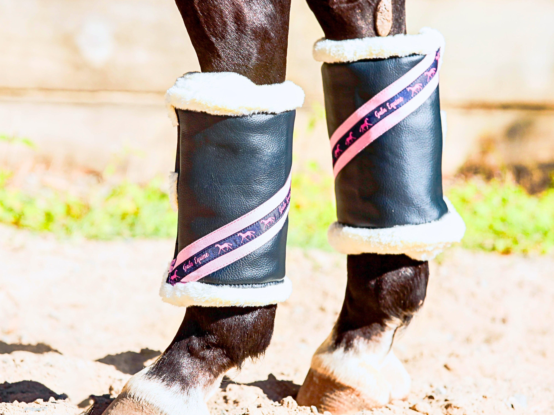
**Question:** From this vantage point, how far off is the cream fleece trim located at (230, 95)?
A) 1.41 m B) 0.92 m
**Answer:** B

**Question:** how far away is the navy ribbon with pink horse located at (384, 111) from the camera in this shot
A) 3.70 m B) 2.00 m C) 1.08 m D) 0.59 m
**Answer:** C

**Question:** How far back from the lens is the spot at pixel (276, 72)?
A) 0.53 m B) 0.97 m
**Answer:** B

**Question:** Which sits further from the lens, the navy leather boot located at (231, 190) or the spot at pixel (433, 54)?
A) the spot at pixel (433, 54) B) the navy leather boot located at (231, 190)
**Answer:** A

